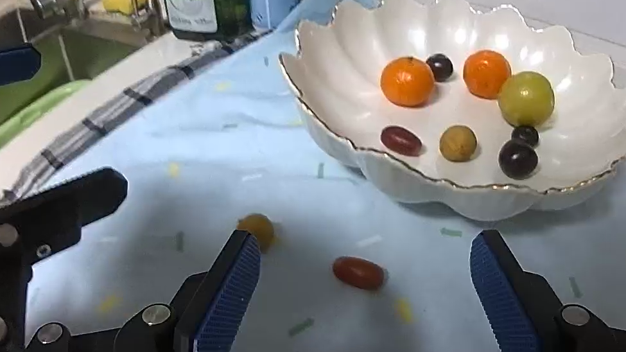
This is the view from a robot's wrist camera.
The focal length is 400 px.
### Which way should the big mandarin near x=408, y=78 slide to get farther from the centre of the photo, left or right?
right

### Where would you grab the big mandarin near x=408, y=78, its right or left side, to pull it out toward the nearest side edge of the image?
right

